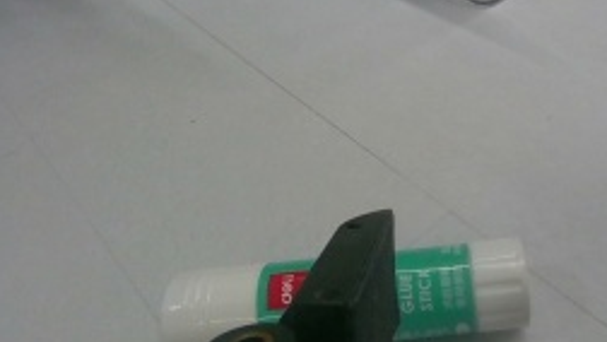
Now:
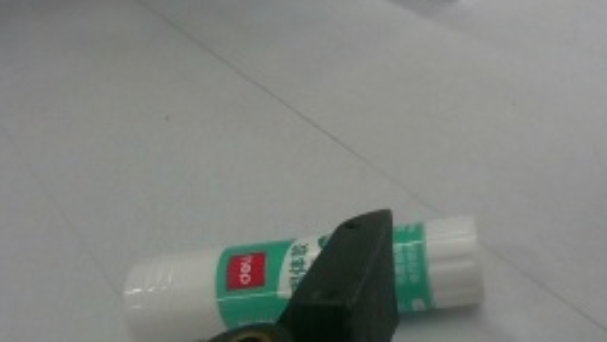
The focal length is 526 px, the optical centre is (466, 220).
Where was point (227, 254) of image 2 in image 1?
[267, 272]
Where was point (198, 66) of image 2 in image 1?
[223, 67]
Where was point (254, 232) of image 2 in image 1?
[286, 245]
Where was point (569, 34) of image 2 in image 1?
[602, 48]
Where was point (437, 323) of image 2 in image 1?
out of view
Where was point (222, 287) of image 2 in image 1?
[263, 307]
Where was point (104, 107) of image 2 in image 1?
[127, 107]
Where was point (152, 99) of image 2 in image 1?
[177, 101]
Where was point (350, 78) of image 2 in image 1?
[380, 85]
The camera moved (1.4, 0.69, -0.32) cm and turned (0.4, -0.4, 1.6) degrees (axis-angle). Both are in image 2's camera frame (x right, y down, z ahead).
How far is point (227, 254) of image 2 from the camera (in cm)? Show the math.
Match in image 1: (267, 272)
Lens distortion: small
Without the rotation = (267, 272) rotated by (-0.4, 0.4, -1.6) degrees = (273, 281)
Disparity in x = 273 - 227 = 46 px
Pixels from centre = 273 - 466 = -193 px
Depth = (focal length * move right - pixels from centre * move ahead) / disparity = (526 * 1.4 - (-193) * (-0.32)) / 46 = (736.4 - 61.76) / 46 = 674.64 / 46 = 14.7 cm
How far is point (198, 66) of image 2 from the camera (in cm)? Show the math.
Match in image 1: (223, 67)
Lens distortion: small
Without the rotation = (223, 67) rotated by (-0.4, 0.4, -1.6) degrees = (224, 78)
Disparity in x = 224 - 198 = 26 px
Pixels from centre = 224 - 466 = -242 px
Depth = (focal length * move right - pixels from centre * move ahead) / disparity = (526 * 1.4 - (-242) * (-0.32)) / 26 = (736.4 - 77.44) / 26 = 658.96 / 26 = 25.3 cm
